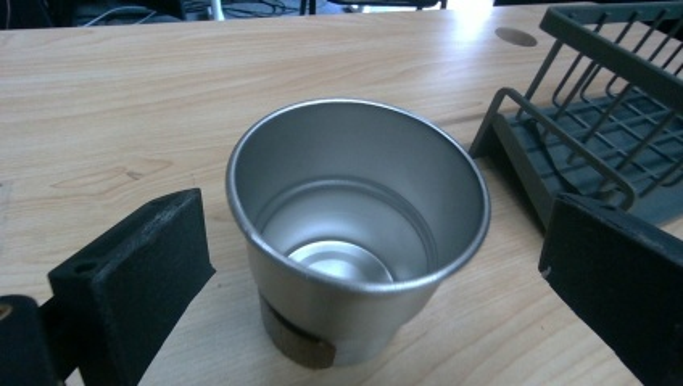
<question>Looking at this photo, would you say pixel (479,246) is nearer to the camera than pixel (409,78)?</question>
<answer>yes</answer>
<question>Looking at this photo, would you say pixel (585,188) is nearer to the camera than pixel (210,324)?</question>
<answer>no</answer>
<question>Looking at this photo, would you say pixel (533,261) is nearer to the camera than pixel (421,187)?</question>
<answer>no</answer>
